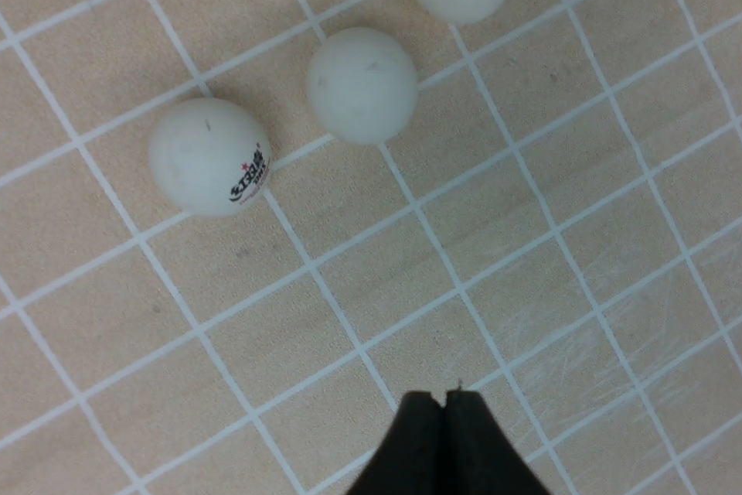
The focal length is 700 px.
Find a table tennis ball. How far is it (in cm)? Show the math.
Pixel: (362, 84)
Endpoints: (348, 141), (376, 30)
Span in the image = √((376 - 348)² + (141 - 30)²) = 114 px
True span ≈ 3.8 cm
Distance = focal length · true span / span in the image = 700 · 3.8 / 114 = 23.3 cm
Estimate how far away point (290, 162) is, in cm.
26.6
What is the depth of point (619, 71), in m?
0.294
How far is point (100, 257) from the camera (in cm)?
25.3
